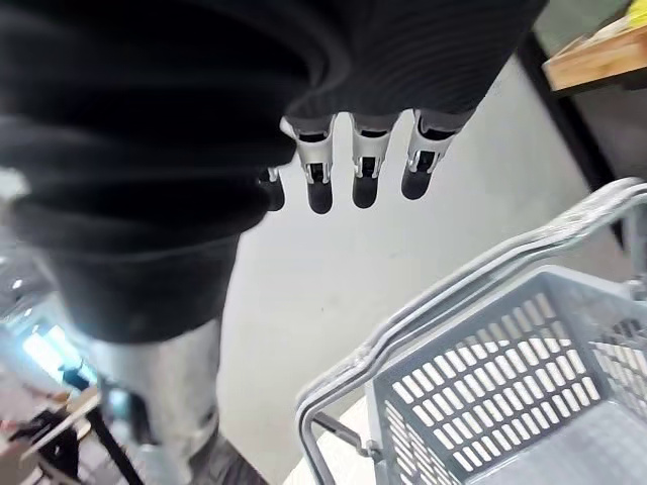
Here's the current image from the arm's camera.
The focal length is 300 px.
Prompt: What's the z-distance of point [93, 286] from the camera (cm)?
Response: 5.5

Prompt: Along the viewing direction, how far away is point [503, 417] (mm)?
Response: 376

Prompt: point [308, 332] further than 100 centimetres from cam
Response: No

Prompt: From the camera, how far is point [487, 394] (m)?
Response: 0.373

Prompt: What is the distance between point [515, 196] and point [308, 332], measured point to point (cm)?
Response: 64.2

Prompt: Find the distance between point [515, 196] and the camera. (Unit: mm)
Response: 784

